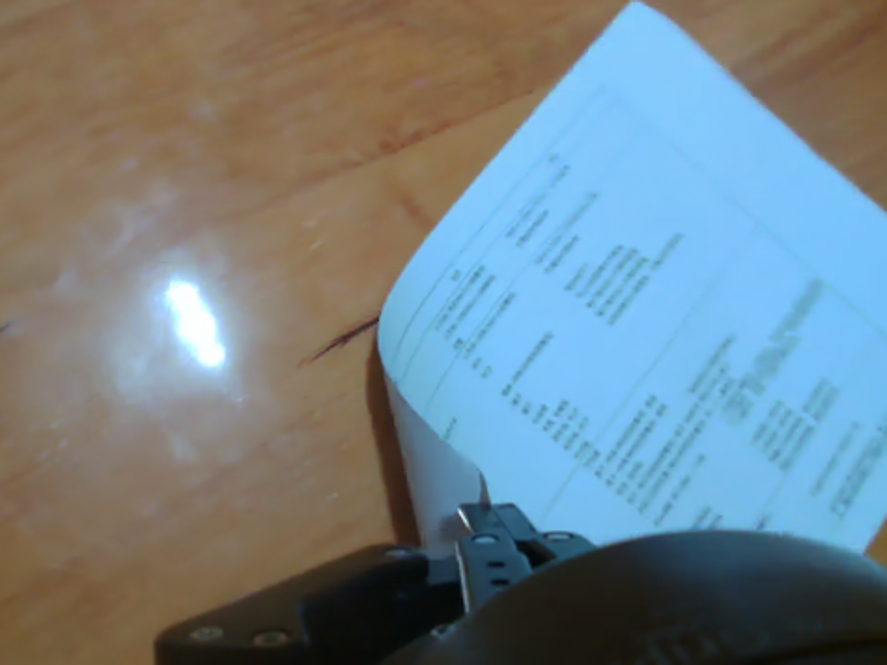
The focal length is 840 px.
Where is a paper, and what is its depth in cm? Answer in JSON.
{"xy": [654, 348], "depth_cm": 33.0}
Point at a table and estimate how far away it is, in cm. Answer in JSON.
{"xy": [17, 215], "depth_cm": 30.2}
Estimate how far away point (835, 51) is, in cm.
36.6
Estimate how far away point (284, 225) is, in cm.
31.6
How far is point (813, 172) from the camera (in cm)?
35.5
